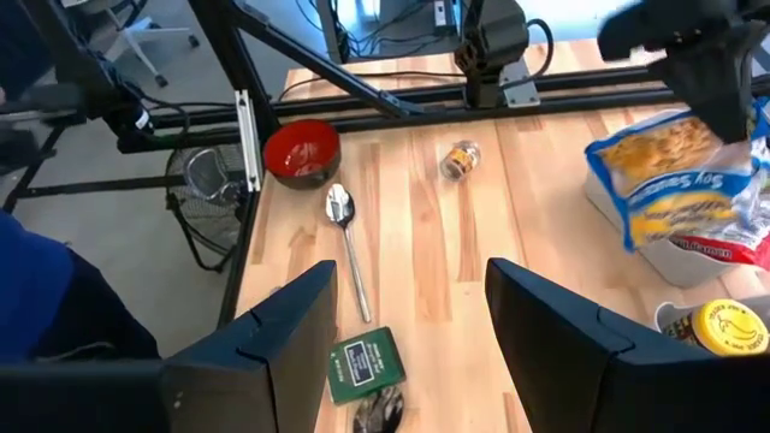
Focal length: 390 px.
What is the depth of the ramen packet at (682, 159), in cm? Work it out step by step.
Actual size ≈ 13.0 cm
Edge pixels: (672, 110), (696, 228)
Size in pixels = √((696 − 672)² + (228 − 110)²) = 120 px
Depth = focal length × actual size / size in pixels = 390 × 13.0 / 120 = 42.2 cm
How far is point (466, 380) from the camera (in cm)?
42.5
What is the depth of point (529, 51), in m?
0.708
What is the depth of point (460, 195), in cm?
56.2
